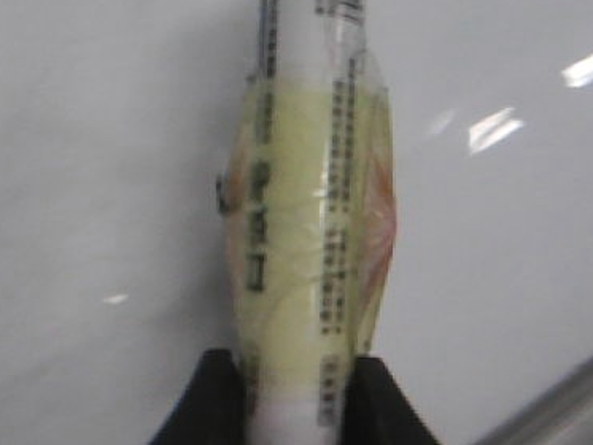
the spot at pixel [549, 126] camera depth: 184 mm.
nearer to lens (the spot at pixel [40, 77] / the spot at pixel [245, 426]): The spot at pixel [245, 426].
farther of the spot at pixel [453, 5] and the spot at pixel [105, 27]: The spot at pixel [453, 5].
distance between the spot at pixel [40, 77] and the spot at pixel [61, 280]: 37 mm.
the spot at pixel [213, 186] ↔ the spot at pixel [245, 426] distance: 59 mm.
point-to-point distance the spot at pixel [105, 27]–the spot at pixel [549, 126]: 103 mm.
